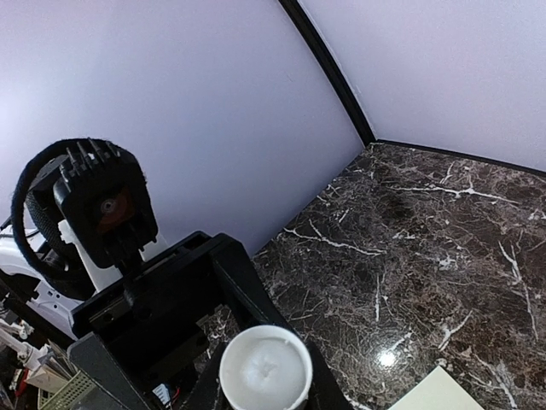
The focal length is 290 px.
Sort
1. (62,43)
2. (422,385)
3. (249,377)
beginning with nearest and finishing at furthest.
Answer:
1. (249,377)
2. (422,385)
3. (62,43)

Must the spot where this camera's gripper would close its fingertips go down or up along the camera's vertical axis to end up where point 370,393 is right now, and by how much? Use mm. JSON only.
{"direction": "down", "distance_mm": 198}

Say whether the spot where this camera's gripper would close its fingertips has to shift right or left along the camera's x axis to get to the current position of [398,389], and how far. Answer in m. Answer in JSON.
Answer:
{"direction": "right", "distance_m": 0.173}

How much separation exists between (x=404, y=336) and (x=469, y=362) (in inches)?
4.12

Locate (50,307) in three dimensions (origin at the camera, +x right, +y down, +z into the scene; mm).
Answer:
(-352, 166, 371)

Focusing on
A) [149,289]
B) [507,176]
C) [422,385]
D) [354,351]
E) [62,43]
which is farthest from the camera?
[62,43]

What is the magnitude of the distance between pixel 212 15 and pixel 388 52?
398 millimetres

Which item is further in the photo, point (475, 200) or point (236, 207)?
point (236, 207)

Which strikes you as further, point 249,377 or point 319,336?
point 319,336

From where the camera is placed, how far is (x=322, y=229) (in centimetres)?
63.1

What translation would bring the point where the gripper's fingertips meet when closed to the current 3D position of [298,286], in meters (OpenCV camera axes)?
(0.064, 0.104, 0.458)

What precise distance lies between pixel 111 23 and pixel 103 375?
25.39 inches

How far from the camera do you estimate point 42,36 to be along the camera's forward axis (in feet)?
1.373

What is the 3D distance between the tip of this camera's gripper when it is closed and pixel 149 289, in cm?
7.8

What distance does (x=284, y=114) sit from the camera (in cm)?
70.1

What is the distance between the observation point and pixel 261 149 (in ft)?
2.292

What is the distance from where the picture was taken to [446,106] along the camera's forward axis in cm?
50.0

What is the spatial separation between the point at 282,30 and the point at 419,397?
2.568 ft

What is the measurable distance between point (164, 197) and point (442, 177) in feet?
1.960

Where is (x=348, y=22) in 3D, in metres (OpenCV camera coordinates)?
(0.188, -0.412, 0.554)

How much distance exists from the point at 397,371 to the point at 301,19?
2.497ft

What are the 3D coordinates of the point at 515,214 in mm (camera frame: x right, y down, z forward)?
(409, 15, 355)

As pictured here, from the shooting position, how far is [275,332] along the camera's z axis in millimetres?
66

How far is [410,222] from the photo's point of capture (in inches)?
19.55

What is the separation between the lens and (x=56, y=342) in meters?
0.576

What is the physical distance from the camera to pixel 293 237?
2.212 ft

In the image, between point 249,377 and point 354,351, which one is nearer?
point 249,377
